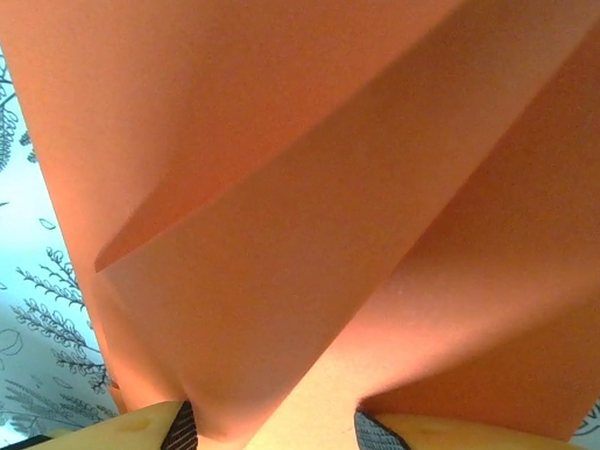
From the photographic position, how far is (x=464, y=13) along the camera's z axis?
48 millimetres

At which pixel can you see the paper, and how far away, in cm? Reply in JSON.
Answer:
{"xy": [317, 141], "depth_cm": 6.0}

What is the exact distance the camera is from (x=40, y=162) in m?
0.085

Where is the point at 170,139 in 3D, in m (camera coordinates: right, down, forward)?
(-0.020, -0.013, 0.069)

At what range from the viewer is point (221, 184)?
2.71 inches

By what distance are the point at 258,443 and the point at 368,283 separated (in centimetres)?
5.8

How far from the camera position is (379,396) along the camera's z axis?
0.081 meters

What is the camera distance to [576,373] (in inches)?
2.53

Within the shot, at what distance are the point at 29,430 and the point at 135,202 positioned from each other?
14.5 cm

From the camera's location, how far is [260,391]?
0.090 meters

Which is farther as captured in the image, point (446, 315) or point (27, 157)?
point (27, 157)

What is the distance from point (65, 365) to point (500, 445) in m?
0.114

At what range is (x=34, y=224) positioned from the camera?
3.82 inches

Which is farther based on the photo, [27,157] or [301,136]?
[27,157]

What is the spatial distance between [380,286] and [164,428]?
0.140 ft

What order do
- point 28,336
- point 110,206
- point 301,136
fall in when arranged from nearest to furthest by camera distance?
point 301,136
point 110,206
point 28,336

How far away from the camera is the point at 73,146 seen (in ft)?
0.256

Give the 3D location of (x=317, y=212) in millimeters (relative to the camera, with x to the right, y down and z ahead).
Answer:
(2, -2, 65)
